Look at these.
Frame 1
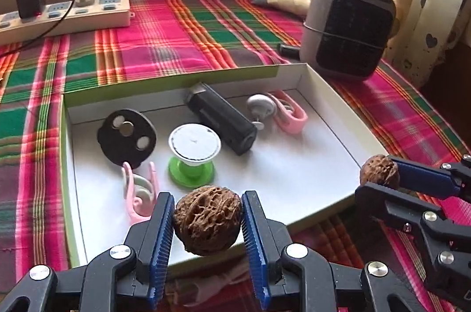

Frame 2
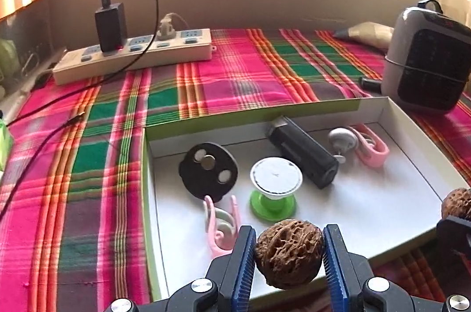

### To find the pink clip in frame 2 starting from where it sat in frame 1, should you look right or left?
right

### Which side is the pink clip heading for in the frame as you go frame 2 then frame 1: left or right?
left

